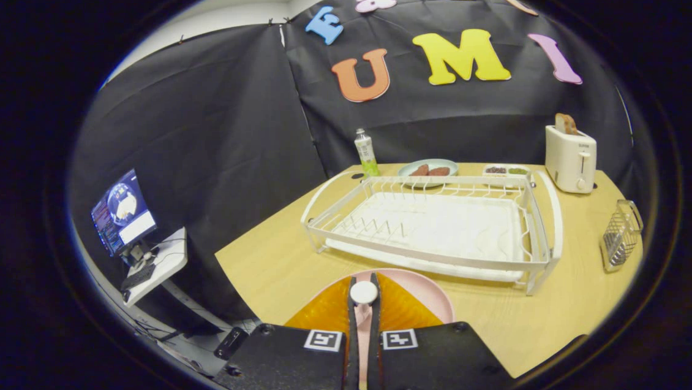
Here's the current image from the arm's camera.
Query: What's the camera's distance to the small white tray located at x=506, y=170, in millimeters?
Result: 485 mm
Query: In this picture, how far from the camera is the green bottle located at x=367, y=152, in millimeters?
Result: 659 mm
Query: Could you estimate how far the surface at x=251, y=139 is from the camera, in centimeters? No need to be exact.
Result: 83 cm
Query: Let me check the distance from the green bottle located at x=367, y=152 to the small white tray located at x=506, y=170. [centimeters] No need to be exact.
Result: 49 cm
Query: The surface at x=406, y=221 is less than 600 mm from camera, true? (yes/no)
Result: yes
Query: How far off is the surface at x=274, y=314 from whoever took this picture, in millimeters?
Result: 238 mm
